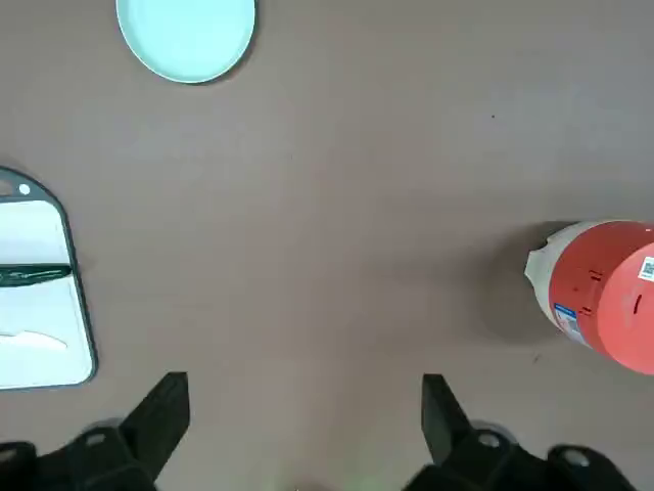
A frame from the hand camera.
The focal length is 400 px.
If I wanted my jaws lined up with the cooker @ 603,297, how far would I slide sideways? 31.6 centimetres to the right.
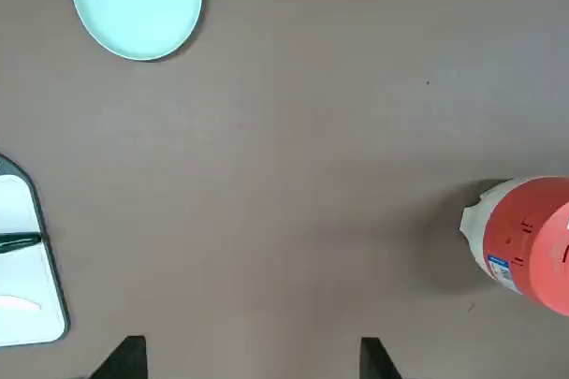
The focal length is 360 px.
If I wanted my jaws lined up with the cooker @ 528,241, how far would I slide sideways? 32.0 centimetres to the right.
